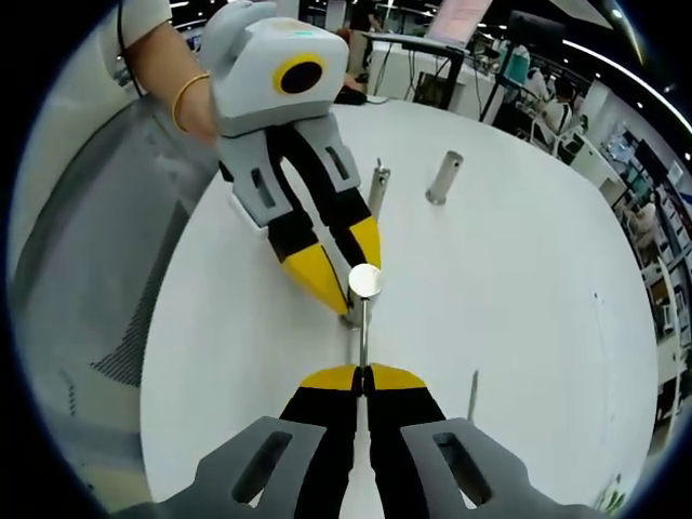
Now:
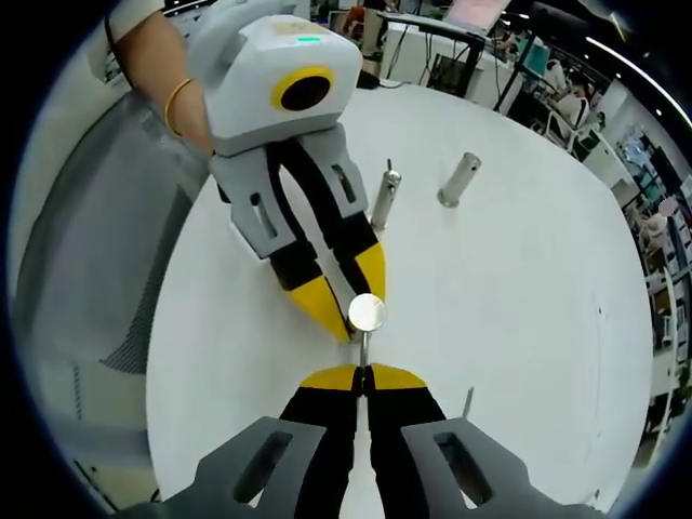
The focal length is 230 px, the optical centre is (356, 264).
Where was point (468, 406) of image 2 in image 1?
[474, 394]
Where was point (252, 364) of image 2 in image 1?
[251, 356]
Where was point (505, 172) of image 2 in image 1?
[489, 172]
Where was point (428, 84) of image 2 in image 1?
[413, 101]
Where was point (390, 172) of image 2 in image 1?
[380, 167]
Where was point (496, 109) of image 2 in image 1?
[480, 121]
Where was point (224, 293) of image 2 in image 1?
[224, 288]
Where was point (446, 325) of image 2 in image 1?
[443, 311]
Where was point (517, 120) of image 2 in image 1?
[501, 129]
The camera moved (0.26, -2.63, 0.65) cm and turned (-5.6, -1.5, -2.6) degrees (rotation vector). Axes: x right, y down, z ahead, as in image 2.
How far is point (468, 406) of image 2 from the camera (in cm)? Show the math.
In image 1: (474, 394)
Lens distortion: too large to triangulate
Depth ≈ 15.0 cm
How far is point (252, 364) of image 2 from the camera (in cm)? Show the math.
In image 1: (251, 356)
Lens distortion: too large to triangulate
Depth ≈ 15.1 cm
